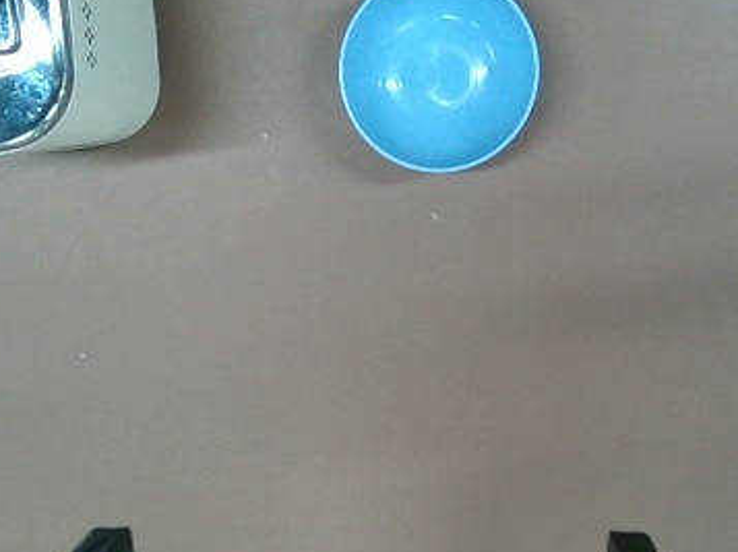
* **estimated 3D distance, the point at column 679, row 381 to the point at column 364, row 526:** 27.9 centimeters.
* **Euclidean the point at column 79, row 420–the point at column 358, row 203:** 28.4 centimeters.
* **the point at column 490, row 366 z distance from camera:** 62.5 centimeters.
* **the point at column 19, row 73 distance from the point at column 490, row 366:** 38.3 centimeters.
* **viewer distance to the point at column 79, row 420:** 65.3 centimeters.
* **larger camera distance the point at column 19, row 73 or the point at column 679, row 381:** The point at column 679, row 381.
